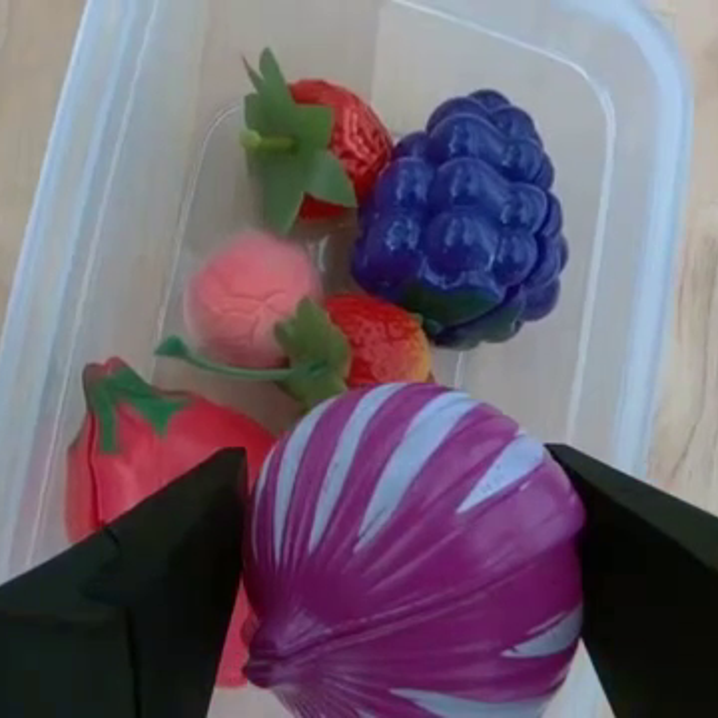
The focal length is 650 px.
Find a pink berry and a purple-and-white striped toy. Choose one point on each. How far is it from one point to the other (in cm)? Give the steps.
Pink berry: at (244, 296), depth ≈ 13.8 cm
Purple-and-white striped toy: at (411, 529), depth ≈ 7.9 cm
Offset across the image ≈ 4.5 cm
Depth offset = 13.8 - 7.9 = 5.9 cm
Straight-line distance = √(offset across the image² + depth offset²) = √(4.5² + 5.9²) = 7.4 cm
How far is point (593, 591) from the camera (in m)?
0.087
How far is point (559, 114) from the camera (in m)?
0.190
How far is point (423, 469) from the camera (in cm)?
8.3
